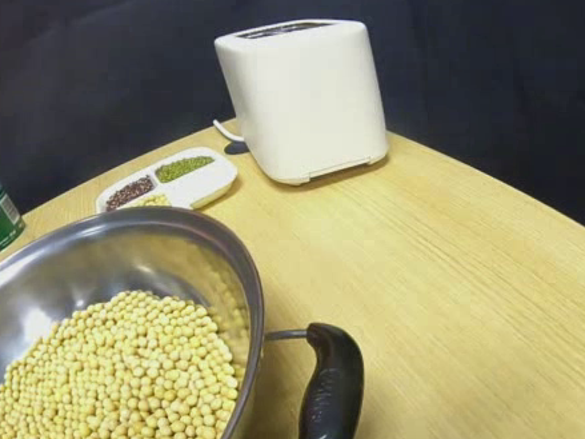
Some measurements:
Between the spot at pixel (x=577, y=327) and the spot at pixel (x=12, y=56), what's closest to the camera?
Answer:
spot at pixel (x=577, y=327)
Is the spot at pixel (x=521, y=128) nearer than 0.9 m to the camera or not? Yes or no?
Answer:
yes
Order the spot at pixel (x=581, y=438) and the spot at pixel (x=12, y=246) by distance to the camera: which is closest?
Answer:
spot at pixel (x=581, y=438)
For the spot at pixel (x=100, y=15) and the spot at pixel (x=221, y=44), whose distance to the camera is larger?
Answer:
spot at pixel (x=100, y=15)
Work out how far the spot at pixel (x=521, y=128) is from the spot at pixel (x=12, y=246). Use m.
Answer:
0.745
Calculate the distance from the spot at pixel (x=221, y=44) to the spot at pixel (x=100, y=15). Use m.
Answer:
0.357
